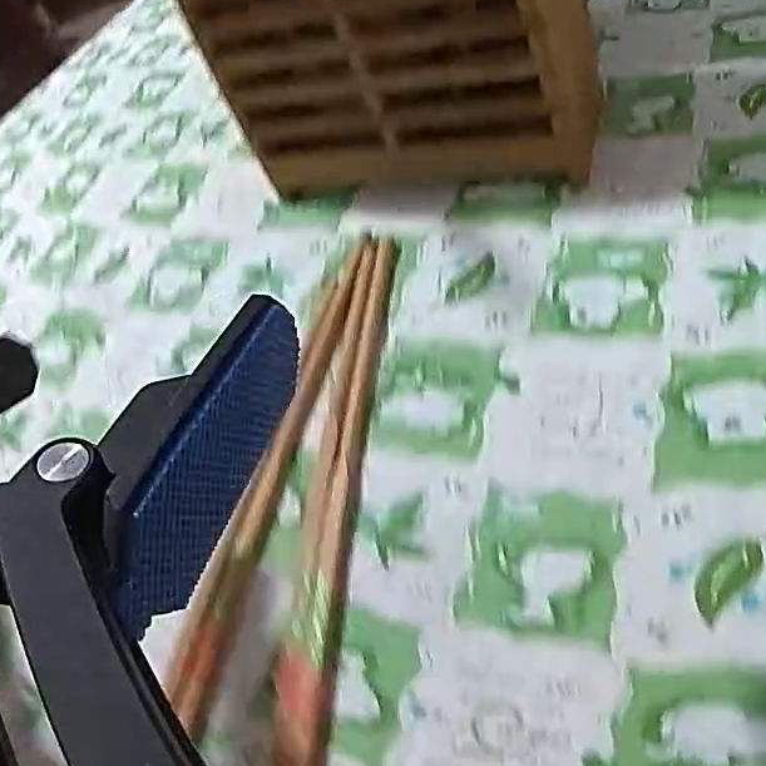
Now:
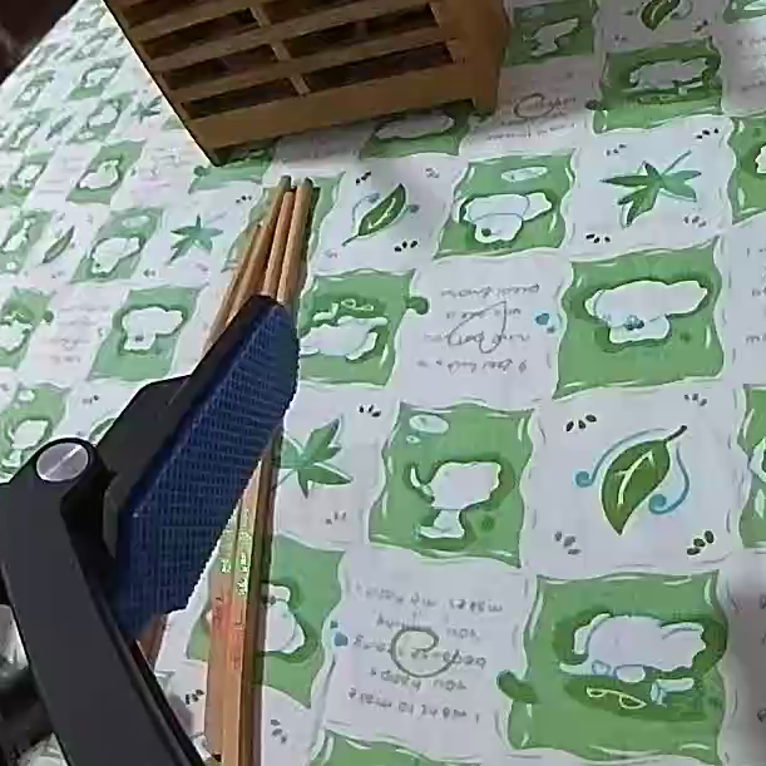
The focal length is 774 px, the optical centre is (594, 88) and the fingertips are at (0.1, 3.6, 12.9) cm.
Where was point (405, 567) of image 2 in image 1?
[490, 646]
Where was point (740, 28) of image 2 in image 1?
out of view
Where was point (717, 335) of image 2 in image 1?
out of view
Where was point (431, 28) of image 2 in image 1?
[536, 99]
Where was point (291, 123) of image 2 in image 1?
[372, 172]
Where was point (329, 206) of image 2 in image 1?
[412, 266]
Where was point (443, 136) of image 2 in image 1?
[534, 206]
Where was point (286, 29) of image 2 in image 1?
[382, 81]
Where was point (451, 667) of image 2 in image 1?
[534, 745]
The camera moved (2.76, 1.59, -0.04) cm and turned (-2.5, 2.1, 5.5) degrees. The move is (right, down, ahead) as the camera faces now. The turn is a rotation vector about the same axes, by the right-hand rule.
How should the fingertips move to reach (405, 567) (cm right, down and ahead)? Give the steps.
Same point in image 1: (490, 646)
Lens distortion: too large to triangulate
Estimated depth ~ 15.6 cm
Right of the camera ~ -4.5 cm
Down from the camera ~ 11.5 cm
From the fingertips = (right, down, depth) - fingertips = (-4.5, 11.5, 15.6) - (0.1, 3.6, 12.9) = (-4.6, 7.9, 2.7) cm
Is that point where the fingertips would close? no
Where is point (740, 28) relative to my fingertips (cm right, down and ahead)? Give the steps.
Same point in image 1: out of view, so can't triangulate
Estimated depth ~ 27.9 cm
Right of the camera = (x - centre x) * depth / focal length = (740 - 594) * 27.9 / 774 = 5.3 cm
Down from the camera = (y - centre y) * depth / focal length = (28 - 88) * 27.9 / 774 = -2.2 cm
From the fingertips = (right, down, depth) - fingertips = (5.3, -2.2, 27.9) - (0.1, 3.6, 12.9) = (5.2, -5.8, 15.0) cm
Is that point where the fingertips would close? no
